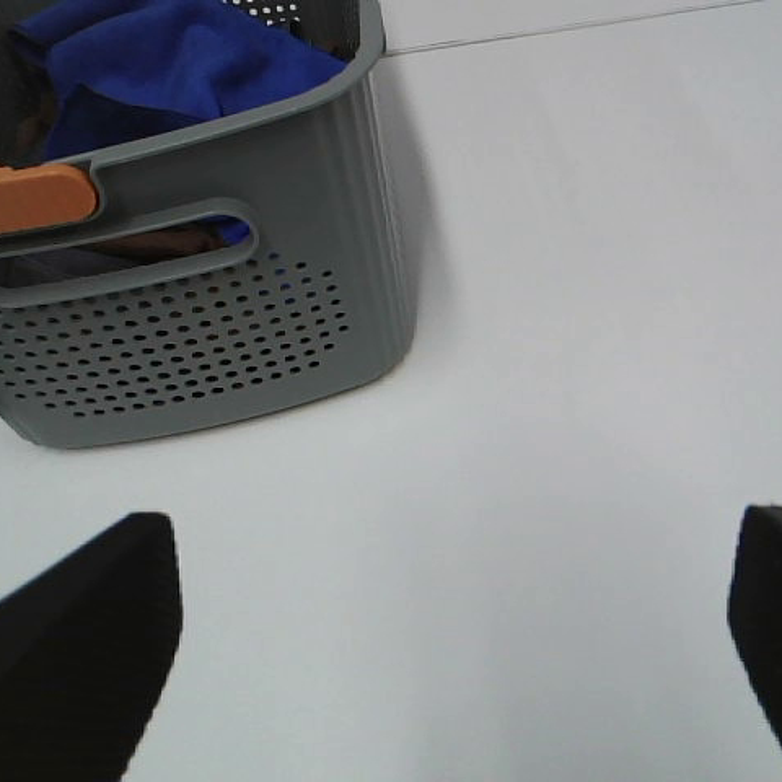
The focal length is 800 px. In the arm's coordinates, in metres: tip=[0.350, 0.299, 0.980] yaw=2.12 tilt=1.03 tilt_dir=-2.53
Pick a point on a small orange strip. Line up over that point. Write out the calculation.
Small orange strip: at (10, 197)
Going straight down, the gripper lands: below the picture
Error right in the picture ≈ -0.170 m
Error up in the picture ≈ 0.182 m
Picture right, in the arm's axes = (cos(yaw), sin(yaw)) = (cos(2.12), sin(2.12)) = (-0.522, 0.853)
Picture up, in the arm's axes = (-sin(yaw), cos(yaw)) = (-0.853, -0.522)
Move = error right · picture right + error up · picture up = -0.170 · (-0.522, 0.853) + 0.182 · (-0.853, -0.522) = (-0.067, -0.240) m
Goal = tip + move = (0.350, 0.299) + (-0.067, -0.240) = (0.283, 0.059) m
Length of the move = √((-0.067)² + (-0.240)²) = 0.249 m
Lined up to begin with (within 0.02 m)? 0.249 ≥ 0.02, so no
